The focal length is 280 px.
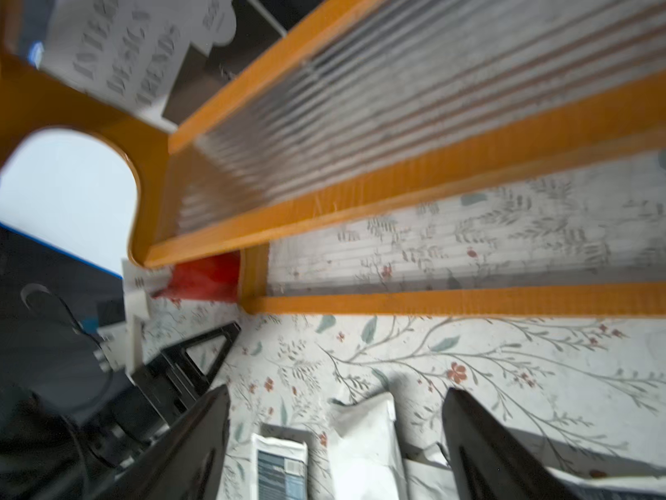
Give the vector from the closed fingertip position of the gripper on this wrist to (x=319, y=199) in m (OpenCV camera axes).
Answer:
(-0.011, -0.076, 0.060)

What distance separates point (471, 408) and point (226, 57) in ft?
1.28

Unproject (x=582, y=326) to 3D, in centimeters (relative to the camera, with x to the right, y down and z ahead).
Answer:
(17.5, 5.0, 19.3)

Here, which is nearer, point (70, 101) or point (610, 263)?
point (610, 263)

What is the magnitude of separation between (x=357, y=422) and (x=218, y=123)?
0.999ft

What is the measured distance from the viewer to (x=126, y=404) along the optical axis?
274 mm

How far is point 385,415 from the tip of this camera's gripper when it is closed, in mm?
181

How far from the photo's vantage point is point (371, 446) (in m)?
0.27

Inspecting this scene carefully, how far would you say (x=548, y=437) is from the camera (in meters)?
0.19

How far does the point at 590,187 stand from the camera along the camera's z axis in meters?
0.20

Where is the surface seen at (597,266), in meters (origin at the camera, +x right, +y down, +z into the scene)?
(0.186, 0.010, 0.193)

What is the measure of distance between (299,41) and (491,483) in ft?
0.78

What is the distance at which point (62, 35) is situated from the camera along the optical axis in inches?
9.81

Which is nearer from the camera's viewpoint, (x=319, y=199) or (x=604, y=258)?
(x=319, y=199)

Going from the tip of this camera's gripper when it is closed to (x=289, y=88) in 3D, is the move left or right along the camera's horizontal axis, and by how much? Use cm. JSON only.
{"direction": "left", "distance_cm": 3.6}

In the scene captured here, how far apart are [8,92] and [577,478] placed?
1.659 feet

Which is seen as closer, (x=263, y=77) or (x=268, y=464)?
(x=263, y=77)

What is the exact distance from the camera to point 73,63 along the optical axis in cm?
26.1

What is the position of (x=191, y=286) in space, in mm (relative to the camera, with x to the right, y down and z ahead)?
(-190, 45, 383)

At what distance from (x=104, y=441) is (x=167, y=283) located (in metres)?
0.16

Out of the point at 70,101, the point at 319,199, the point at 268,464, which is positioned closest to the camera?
the point at 319,199

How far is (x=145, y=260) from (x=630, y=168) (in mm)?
425

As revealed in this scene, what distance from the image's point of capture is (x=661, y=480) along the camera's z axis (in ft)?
0.53

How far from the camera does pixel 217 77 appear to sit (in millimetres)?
334

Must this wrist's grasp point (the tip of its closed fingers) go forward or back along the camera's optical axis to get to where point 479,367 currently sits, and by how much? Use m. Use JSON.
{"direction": "forward", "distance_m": 0.133}

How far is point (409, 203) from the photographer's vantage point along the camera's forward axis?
0.12 m

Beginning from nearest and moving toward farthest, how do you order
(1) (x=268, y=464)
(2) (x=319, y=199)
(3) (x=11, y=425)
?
(2) (x=319, y=199) → (3) (x=11, y=425) → (1) (x=268, y=464)
